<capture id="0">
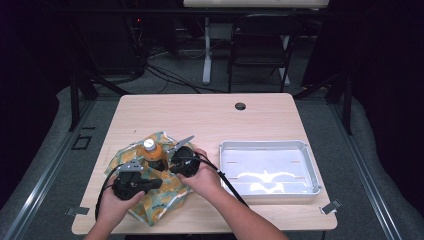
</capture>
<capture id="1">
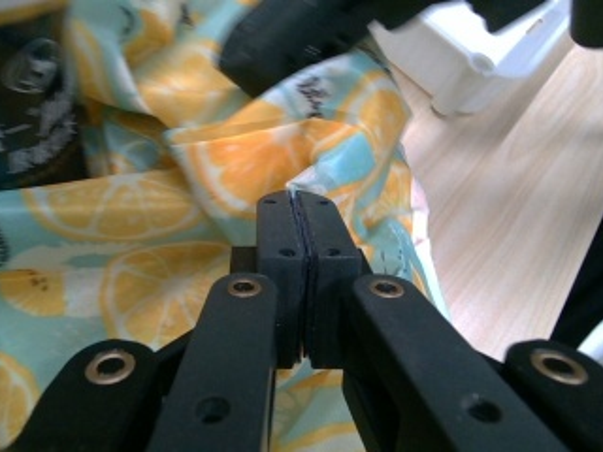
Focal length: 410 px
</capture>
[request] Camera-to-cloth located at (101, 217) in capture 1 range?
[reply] 0.116 metres
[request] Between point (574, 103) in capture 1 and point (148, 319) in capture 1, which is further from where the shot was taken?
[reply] point (574, 103) in capture 1
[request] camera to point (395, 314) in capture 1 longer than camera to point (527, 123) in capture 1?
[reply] no
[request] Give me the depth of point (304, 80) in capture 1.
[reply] 0.108 metres
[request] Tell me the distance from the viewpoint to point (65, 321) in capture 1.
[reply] 0.115 metres
